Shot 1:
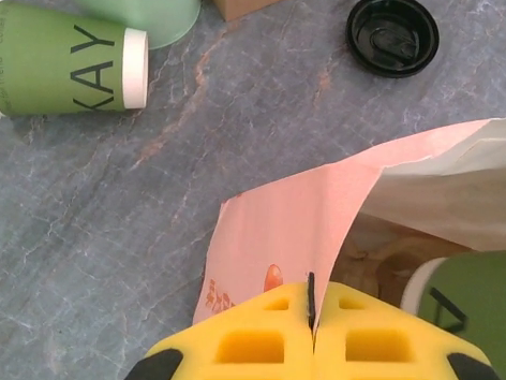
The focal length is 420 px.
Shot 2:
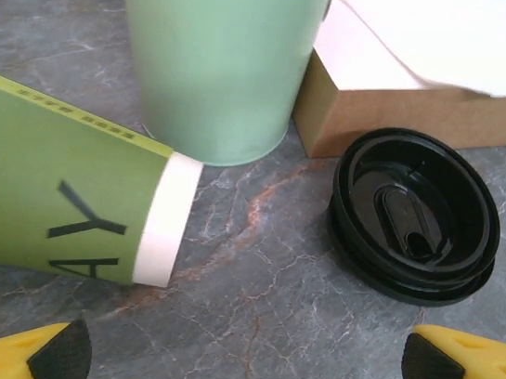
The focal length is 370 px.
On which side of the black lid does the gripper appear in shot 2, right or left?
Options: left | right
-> left
